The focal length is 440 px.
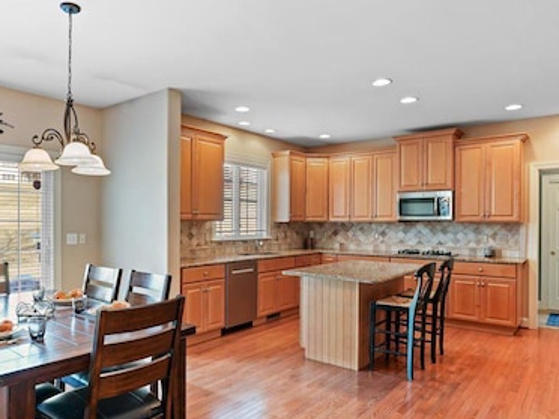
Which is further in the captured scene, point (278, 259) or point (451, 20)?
point (278, 259)

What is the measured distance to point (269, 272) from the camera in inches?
226

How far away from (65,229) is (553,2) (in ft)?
14.9

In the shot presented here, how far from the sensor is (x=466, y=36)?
3230mm

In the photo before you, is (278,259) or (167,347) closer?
(167,347)

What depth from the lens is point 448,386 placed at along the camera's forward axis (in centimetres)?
369

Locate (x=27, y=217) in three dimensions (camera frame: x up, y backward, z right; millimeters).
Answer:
(-79, -4262, -2600)

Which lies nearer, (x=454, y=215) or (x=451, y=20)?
(x=451, y=20)

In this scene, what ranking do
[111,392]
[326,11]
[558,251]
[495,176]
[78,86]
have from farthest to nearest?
[558,251], [495,176], [78,86], [326,11], [111,392]

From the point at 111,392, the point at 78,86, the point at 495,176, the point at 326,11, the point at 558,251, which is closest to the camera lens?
the point at 111,392

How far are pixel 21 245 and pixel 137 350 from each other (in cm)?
302

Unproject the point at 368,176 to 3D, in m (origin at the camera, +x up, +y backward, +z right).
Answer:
(0.48, -6.64, 1.28)

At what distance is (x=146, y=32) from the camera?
295cm

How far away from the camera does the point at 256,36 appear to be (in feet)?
10.2

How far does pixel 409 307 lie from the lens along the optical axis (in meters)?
3.91

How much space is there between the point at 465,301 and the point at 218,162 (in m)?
3.44

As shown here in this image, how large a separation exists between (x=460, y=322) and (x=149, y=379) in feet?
15.7

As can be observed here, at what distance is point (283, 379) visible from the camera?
3734mm

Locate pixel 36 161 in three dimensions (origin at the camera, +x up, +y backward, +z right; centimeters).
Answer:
(31, -265, -155)

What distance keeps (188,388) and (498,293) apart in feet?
12.5

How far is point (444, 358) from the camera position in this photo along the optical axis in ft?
14.7

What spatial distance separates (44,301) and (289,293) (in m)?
3.88

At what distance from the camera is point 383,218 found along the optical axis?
652 centimetres
